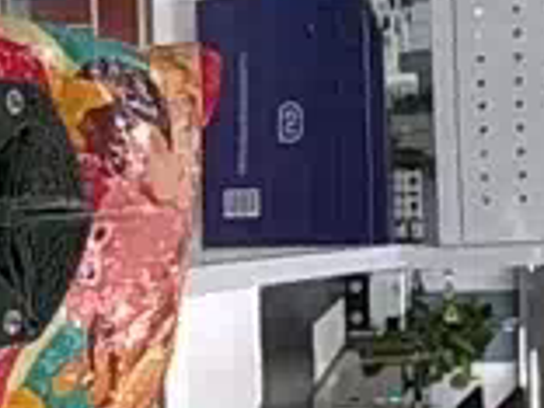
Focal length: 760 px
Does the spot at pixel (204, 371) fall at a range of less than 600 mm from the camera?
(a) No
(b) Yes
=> a
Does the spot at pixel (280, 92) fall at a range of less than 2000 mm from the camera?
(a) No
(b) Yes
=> b
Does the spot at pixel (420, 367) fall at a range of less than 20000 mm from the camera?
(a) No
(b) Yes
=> b
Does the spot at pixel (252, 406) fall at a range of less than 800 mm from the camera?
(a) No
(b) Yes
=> a
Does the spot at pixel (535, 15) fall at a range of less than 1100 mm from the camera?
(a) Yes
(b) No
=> a
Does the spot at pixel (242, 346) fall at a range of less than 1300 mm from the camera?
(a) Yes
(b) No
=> b
